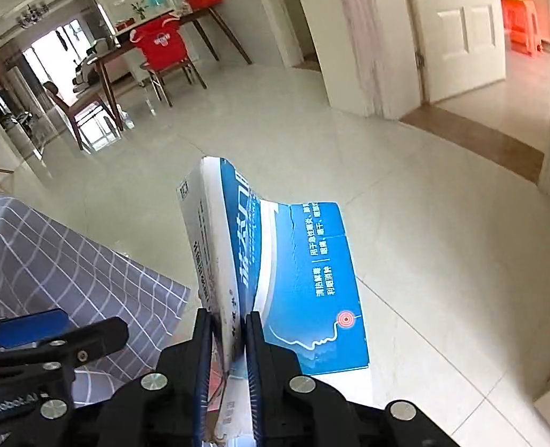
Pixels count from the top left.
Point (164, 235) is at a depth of 130.2cm.
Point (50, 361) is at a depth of 9.7cm.
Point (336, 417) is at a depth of 6.3cm.
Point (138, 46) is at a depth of 219.7cm.
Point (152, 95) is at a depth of 313.7cm.
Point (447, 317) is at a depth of 74.5cm.
